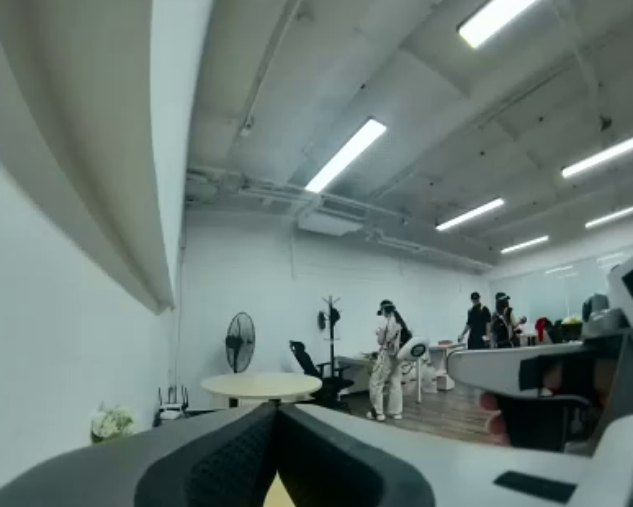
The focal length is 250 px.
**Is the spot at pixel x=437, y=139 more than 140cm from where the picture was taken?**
yes

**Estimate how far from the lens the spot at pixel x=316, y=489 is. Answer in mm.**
68mm

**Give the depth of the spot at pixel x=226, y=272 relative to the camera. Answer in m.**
3.349m

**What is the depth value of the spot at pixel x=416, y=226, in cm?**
482.9cm

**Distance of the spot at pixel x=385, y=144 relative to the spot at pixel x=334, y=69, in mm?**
1340mm

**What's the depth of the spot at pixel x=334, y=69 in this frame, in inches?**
74.8in

